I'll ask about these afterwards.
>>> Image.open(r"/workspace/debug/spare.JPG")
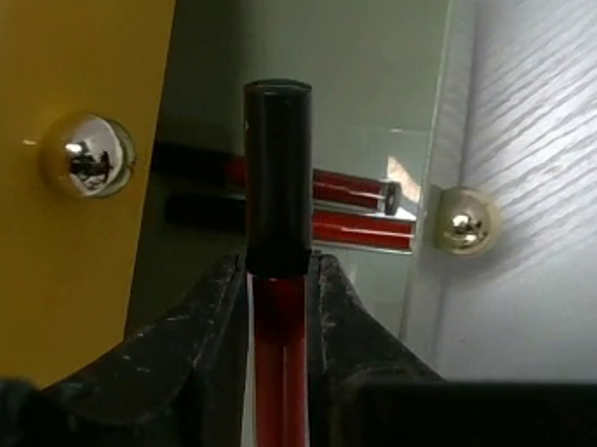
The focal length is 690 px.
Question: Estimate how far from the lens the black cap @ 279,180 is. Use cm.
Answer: 13 cm

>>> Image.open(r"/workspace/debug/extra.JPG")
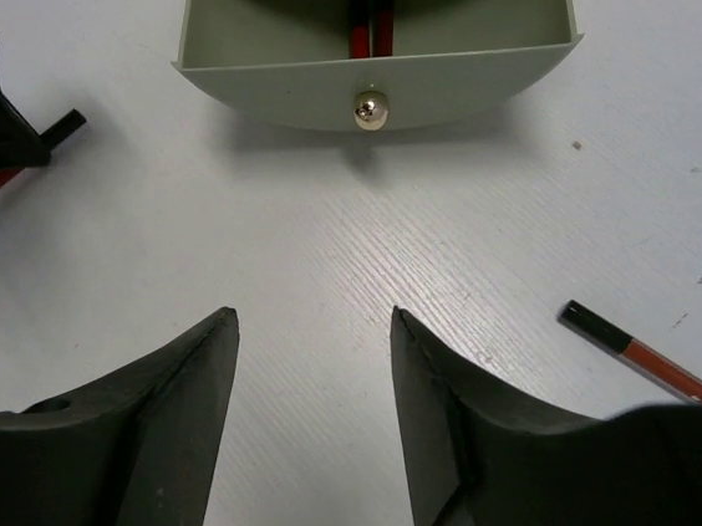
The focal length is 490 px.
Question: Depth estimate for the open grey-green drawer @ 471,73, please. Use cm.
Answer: 27 cm

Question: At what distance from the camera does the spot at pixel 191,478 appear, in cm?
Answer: 10 cm

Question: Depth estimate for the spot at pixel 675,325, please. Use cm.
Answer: 29 cm

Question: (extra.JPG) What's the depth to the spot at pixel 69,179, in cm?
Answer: 37 cm

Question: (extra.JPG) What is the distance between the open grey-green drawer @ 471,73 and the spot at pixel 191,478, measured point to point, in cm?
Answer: 24 cm

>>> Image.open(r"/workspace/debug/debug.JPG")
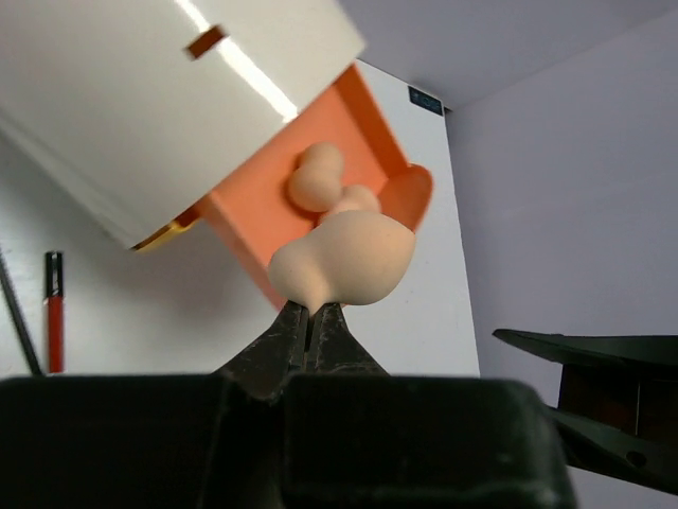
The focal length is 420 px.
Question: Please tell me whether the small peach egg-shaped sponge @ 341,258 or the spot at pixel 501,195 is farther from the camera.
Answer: the spot at pixel 501,195

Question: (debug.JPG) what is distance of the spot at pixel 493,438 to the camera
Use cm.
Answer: 3 cm

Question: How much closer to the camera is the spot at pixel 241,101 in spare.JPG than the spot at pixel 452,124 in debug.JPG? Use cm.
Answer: 60 cm

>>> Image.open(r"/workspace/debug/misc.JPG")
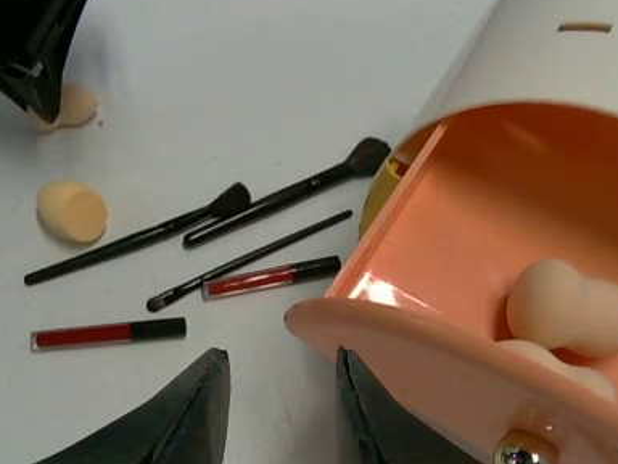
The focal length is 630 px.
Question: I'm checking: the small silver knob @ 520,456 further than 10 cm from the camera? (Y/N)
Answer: Y

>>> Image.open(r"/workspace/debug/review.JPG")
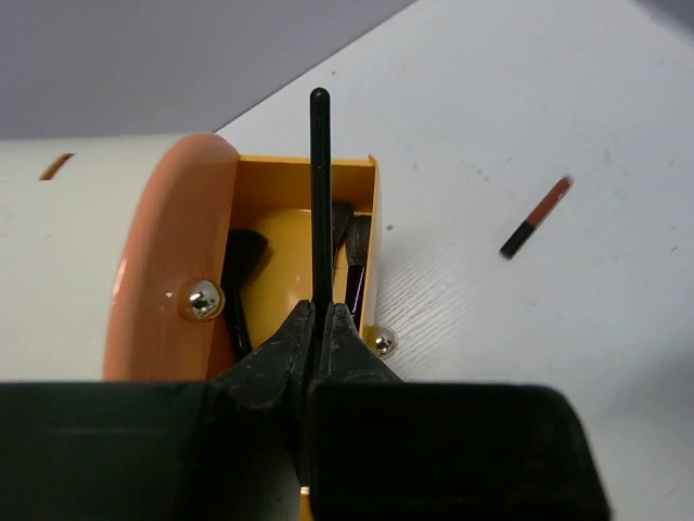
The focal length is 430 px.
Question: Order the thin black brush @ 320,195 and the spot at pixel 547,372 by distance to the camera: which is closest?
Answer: the thin black brush @ 320,195

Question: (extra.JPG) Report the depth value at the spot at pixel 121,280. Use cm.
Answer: 34 cm

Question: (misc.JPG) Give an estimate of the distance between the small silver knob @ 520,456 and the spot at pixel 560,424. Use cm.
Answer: 2 cm

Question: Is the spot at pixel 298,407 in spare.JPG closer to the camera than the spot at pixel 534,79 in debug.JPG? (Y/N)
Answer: Y

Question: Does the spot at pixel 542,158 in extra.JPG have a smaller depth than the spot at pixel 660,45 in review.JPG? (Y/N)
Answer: Y

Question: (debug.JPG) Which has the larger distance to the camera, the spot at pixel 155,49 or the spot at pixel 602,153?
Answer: the spot at pixel 602,153

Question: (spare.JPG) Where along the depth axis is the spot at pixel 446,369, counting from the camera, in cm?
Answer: 27 cm

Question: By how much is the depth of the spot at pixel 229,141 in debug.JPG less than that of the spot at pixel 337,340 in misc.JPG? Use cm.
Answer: 3 cm

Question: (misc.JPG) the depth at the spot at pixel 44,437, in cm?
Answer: 39 cm

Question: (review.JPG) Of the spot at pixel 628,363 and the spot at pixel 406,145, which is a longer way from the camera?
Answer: the spot at pixel 406,145

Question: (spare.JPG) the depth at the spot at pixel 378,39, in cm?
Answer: 26 cm

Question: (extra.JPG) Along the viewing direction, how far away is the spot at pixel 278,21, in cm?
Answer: 34 cm

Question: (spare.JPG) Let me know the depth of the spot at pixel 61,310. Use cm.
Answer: 18 cm

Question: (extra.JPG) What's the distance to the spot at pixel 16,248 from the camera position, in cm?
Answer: 35 cm

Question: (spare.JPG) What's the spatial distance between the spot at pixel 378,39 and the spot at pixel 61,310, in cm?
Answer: 15 cm

